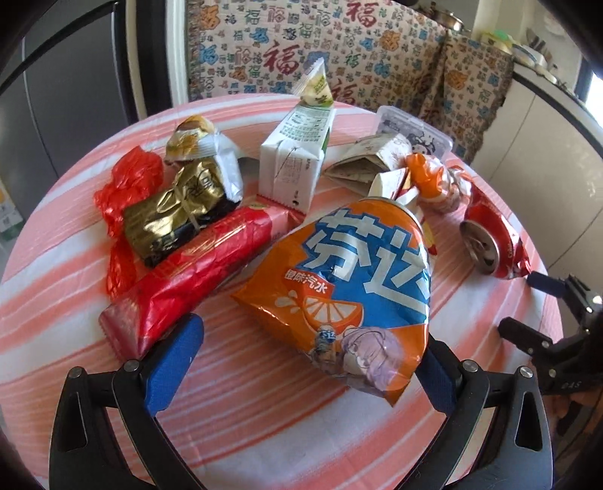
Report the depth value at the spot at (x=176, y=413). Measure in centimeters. I'd estimate 8 centimeters.
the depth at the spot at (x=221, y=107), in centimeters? That's 28 centimeters.
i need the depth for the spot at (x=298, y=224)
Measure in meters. It's 0.15 meters away.
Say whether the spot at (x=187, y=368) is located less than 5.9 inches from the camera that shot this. yes
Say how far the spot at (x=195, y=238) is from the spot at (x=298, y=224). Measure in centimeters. Estimated: 7 centimeters.
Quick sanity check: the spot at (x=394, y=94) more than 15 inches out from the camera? yes
